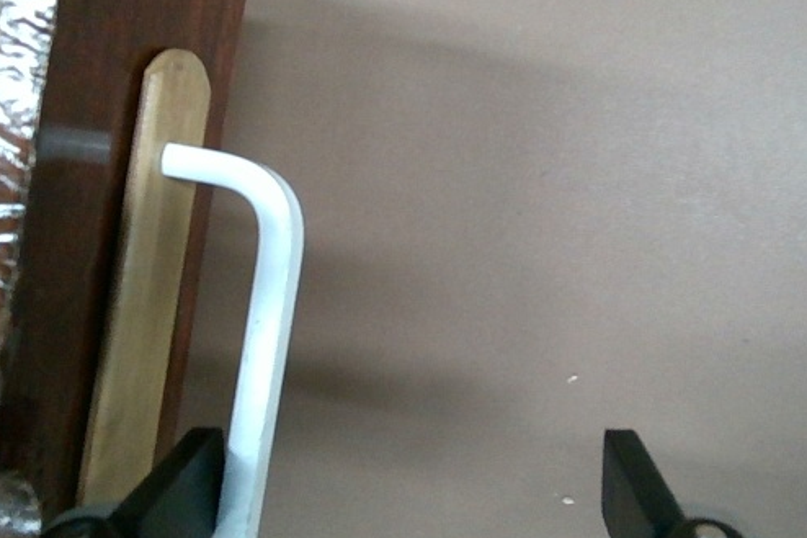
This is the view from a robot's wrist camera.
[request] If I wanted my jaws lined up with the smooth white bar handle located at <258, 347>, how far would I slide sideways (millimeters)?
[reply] left 32 millimeters
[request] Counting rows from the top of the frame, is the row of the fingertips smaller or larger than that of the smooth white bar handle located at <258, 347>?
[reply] larger
